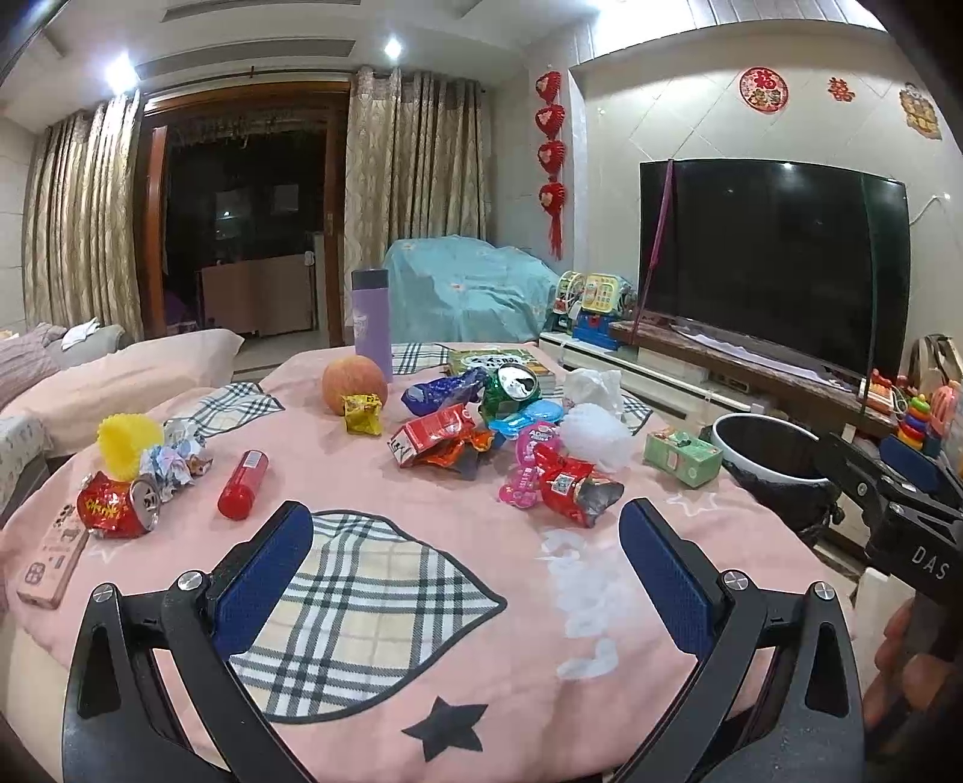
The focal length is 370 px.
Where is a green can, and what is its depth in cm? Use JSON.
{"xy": [513, 384], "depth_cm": 43.3}
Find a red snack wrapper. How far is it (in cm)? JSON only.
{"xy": [579, 493], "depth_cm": 27.5}
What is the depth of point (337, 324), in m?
2.533
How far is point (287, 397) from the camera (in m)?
0.547
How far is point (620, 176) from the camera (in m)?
1.626
